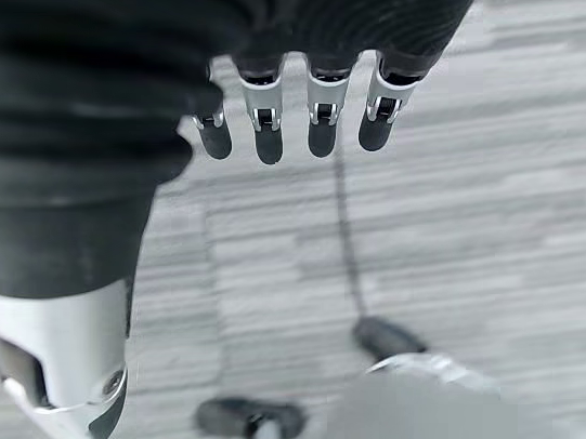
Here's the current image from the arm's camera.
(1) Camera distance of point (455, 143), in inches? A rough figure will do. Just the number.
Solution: 25
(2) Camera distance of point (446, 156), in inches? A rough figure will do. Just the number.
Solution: 25
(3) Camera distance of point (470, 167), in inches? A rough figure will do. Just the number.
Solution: 25
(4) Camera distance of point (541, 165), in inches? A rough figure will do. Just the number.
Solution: 25
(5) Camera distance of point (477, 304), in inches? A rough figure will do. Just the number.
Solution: 24
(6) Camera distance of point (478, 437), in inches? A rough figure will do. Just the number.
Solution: 8
